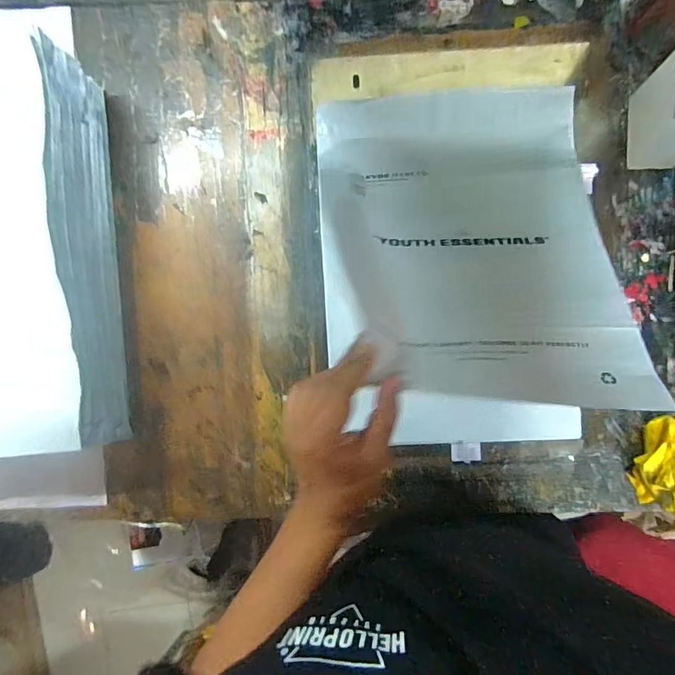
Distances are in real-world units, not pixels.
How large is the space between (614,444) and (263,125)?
0.654 metres

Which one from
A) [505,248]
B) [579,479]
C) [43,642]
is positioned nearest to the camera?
[505,248]

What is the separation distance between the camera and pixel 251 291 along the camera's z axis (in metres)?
0.640

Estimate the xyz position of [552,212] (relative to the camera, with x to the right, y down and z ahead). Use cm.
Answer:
(26.1, -15.0, 52.8)

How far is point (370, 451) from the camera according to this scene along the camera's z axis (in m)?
0.348

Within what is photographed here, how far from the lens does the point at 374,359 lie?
0.366 meters

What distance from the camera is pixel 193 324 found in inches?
25.52

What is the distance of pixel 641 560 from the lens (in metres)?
0.746

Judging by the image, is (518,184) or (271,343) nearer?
(518,184)

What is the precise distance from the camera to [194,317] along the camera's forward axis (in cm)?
64.8

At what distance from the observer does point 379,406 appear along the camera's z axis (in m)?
0.359

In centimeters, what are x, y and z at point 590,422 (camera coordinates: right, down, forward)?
(34.8, 11.8, 57.6)

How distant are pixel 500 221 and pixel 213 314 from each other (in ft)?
1.322

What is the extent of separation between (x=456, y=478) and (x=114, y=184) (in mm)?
633

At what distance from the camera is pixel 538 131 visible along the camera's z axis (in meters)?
0.567

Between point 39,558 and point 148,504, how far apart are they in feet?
4.148

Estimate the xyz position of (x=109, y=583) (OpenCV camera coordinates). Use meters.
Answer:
(-0.777, 0.845, 1.525)

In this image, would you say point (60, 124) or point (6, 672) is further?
point (6, 672)

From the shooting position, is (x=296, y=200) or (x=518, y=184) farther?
(x=296, y=200)

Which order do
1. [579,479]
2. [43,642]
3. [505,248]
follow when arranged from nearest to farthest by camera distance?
[505,248], [579,479], [43,642]

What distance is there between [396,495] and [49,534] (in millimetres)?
1474

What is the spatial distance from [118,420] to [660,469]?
28.48 inches

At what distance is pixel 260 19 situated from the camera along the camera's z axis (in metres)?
0.646
